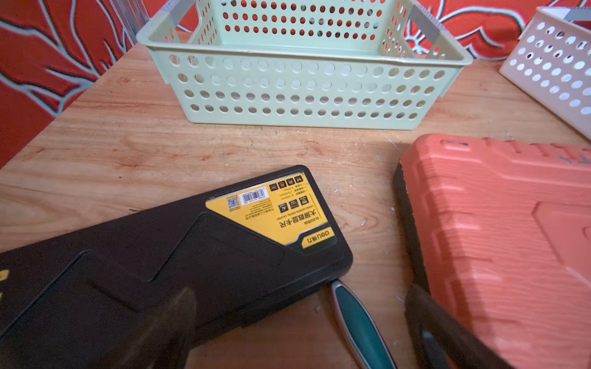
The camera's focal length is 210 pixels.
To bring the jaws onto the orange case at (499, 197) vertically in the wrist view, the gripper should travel 18 mm up.
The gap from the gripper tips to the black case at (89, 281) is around 124 mm.
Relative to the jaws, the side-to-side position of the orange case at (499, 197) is 128 mm right.
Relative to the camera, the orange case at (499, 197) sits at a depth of 132 mm.
